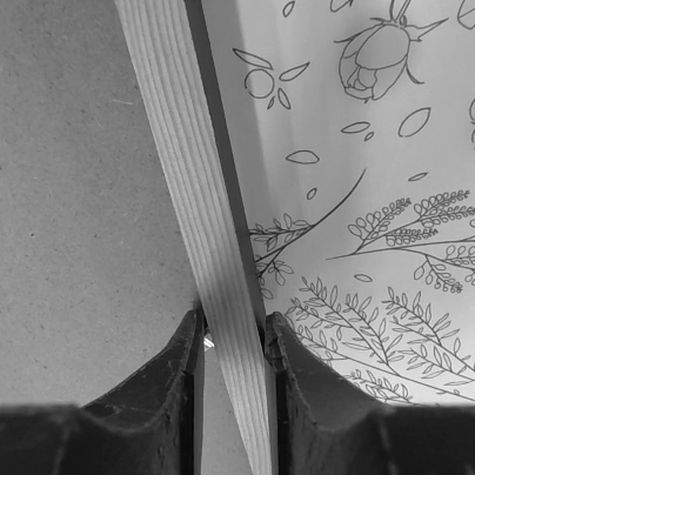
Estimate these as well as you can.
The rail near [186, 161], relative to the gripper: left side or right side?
Left!
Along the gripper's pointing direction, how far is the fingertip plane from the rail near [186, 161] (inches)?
About 0.8 inches, forward only.
